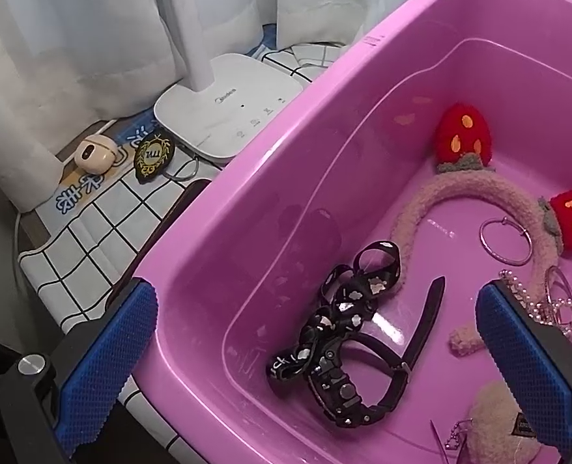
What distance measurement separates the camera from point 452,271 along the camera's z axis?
31.3 centimetres

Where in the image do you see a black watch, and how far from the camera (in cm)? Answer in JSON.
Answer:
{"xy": [337, 384], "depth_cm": 23.3}

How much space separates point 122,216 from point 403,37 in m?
0.306

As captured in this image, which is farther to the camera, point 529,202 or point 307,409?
point 529,202

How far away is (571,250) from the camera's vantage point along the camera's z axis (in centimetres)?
30.2

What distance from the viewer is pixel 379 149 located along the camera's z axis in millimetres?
249

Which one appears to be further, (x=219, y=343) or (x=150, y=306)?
(x=219, y=343)

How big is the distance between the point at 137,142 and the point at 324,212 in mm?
286

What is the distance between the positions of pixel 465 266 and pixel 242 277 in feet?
0.714

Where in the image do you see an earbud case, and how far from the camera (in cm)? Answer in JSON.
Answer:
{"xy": [93, 150], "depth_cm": 39.6}

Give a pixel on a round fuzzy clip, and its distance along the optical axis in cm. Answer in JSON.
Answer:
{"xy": [503, 438], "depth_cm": 20.6}

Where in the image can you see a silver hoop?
[487,237]

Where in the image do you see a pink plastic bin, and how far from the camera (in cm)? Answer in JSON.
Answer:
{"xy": [253, 157], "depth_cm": 15.5}

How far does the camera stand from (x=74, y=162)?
0.413m

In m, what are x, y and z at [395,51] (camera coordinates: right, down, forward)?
(0.060, -0.099, 0.198)

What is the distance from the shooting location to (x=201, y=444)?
10.5 cm

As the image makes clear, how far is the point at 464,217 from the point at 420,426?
0.613 feet

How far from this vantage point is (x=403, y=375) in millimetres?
261

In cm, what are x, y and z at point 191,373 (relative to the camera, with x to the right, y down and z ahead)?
(-3.1, 4.7, 12.3)

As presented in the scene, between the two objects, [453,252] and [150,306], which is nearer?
[150,306]

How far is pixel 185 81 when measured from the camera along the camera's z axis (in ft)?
1.377

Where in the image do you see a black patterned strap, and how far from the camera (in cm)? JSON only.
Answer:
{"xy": [350, 301], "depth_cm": 28.2}

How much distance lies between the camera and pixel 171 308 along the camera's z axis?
13.5 cm
